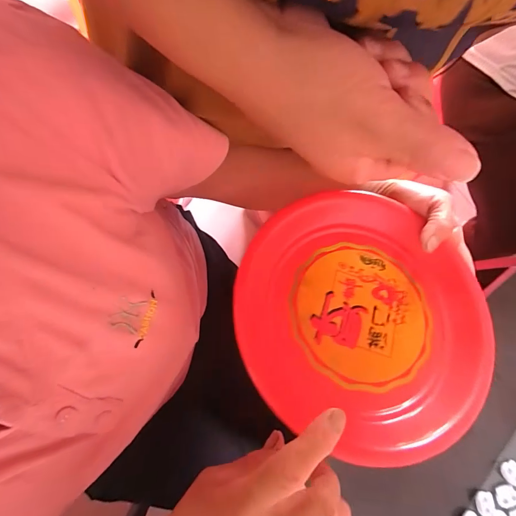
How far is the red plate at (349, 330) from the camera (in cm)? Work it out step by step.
Opposite edges: (364, 191), (364, 465)
True span ≈ 24.6 cm
Span in the image = 465 - 191 = 274 px
Focal length ≈ 330 px
Distance = focal length * true span / span in the image = 330 * 24.6 / 274 = 29.6 cm
